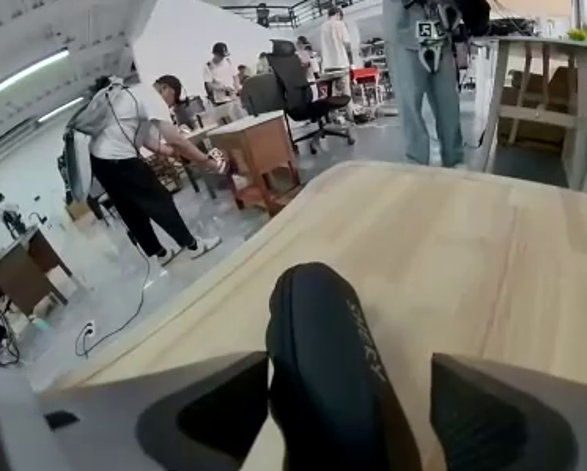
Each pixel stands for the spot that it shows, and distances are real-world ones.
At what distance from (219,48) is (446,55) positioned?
284.8 centimetres

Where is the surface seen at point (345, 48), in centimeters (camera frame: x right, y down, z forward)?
(59.0, -253.8, 266.8)

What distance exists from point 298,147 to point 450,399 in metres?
2.587

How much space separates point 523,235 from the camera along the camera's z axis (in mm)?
176

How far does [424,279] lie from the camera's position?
0.183 m

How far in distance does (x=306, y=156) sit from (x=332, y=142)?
424mm

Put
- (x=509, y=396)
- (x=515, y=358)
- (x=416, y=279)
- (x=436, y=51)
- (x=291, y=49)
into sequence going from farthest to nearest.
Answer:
(x=291, y=49) > (x=436, y=51) > (x=416, y=279) > (x=515, y=358) > (x=509, y=396)

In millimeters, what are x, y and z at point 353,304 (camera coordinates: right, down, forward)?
(28, 34, 110)

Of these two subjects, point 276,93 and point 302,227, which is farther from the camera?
point 276,93

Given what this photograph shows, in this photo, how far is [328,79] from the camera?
2.278m

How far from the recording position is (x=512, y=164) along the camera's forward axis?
111.3cm

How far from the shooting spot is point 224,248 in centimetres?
179.0

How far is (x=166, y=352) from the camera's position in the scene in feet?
0.668

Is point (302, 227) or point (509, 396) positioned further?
point (302, 227)

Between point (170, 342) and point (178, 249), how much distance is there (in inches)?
75.18

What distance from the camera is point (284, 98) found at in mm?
2101

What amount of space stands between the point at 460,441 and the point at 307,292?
89mm

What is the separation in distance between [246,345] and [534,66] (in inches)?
89.78

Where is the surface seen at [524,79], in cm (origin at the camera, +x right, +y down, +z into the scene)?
(156.6, -114.7, 99.7)

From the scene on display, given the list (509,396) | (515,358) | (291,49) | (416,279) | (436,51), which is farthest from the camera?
(291,49)

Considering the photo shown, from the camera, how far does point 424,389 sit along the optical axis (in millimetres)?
115

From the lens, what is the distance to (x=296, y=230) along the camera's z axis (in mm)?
309

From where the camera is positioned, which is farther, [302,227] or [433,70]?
[433,70]
